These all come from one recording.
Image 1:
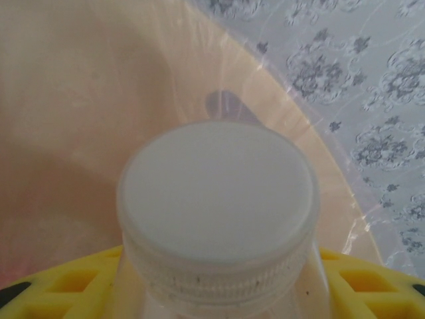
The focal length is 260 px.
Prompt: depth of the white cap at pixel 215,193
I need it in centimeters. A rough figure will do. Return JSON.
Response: {"answer_cm": 6}

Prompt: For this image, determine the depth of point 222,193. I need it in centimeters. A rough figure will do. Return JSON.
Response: {"answer_cm": 6}

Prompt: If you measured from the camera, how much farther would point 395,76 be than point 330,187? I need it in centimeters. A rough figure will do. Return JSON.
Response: {"answer_cm": 7}

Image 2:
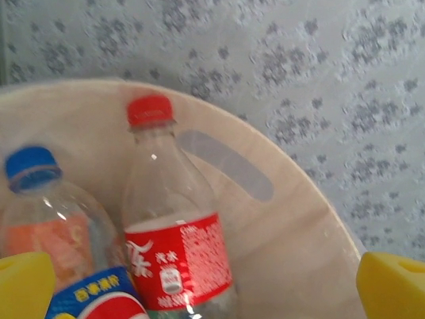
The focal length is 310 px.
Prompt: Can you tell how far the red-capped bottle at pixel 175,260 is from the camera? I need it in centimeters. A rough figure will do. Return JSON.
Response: {"answer_cm": 17}

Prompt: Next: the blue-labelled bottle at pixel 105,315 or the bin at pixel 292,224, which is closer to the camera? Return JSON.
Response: {"answer": "blue-labelled bottle"}

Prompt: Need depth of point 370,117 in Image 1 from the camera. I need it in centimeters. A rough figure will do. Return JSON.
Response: {"answer_cm": 27}

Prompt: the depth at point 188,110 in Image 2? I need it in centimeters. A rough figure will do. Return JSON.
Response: {"answer_cm": 23}

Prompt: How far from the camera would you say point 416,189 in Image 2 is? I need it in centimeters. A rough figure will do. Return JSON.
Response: {"answer_cm": 41}

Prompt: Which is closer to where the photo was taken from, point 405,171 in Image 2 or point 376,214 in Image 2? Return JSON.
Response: {"answer": "point 405,171 in Image 2"}

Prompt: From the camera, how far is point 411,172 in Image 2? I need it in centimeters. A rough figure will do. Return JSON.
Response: {"answer_cm": 39}

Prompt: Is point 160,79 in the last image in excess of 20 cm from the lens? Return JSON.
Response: {"answer": true}

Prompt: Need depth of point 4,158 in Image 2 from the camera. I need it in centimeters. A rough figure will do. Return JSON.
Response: {"answer_cm": 18}

